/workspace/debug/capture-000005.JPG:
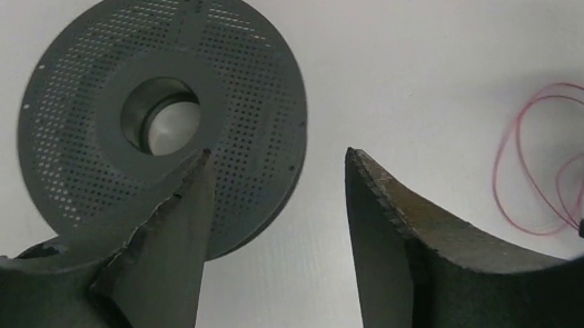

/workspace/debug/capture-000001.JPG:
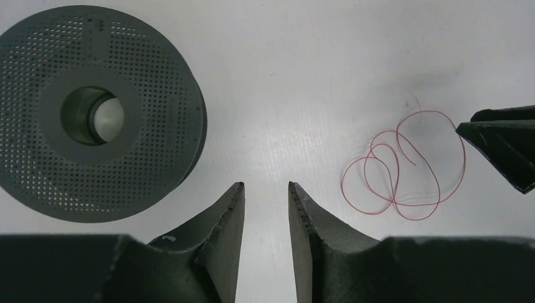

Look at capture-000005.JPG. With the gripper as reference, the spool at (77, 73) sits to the left.
